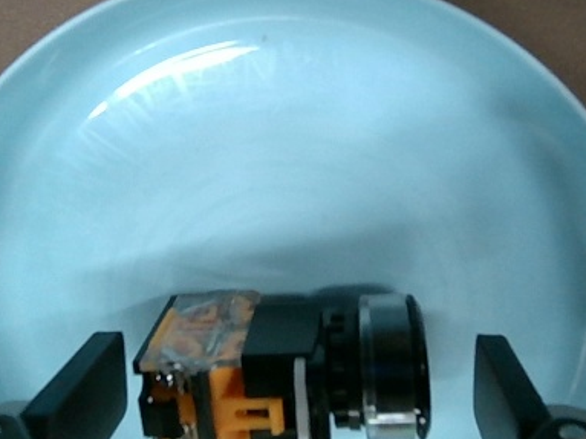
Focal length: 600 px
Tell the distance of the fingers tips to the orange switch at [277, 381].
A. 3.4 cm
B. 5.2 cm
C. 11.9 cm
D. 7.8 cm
A
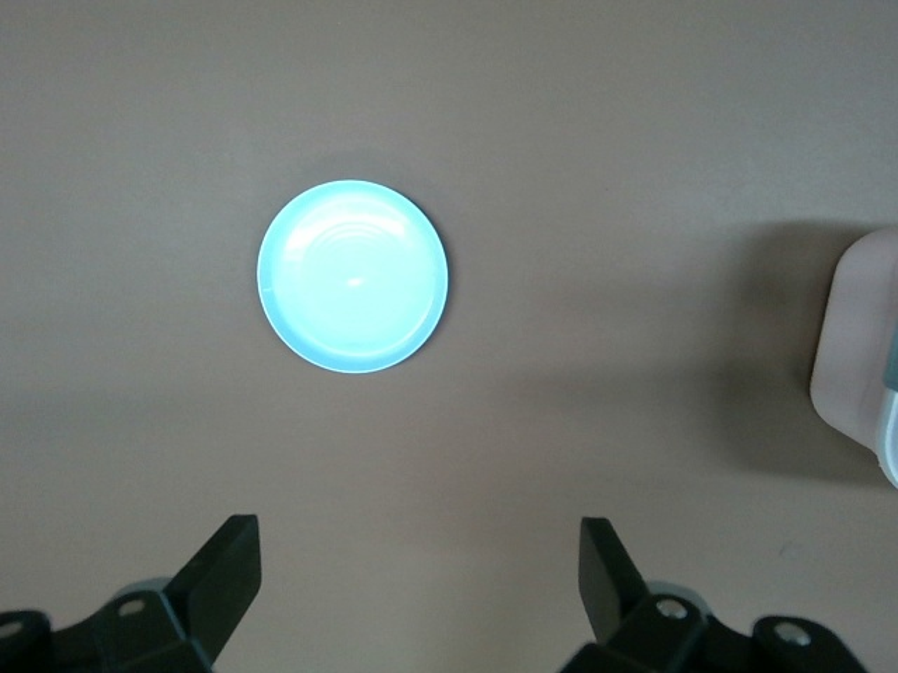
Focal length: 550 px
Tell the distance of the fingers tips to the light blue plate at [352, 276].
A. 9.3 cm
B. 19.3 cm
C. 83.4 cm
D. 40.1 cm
D
